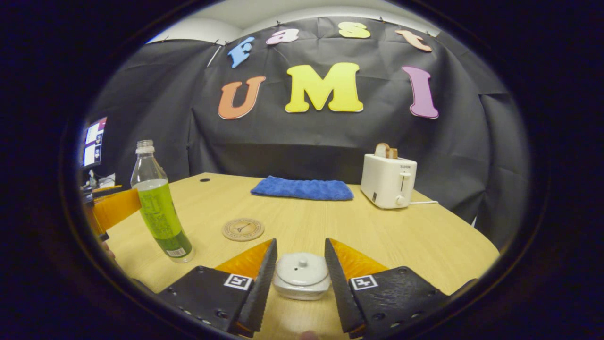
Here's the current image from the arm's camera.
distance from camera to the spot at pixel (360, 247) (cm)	23.2
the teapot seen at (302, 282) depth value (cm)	9.2
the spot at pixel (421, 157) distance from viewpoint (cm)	49.6
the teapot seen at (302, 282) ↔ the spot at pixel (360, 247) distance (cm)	18.4
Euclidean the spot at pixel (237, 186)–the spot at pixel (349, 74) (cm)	73.6
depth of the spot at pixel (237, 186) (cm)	56.5
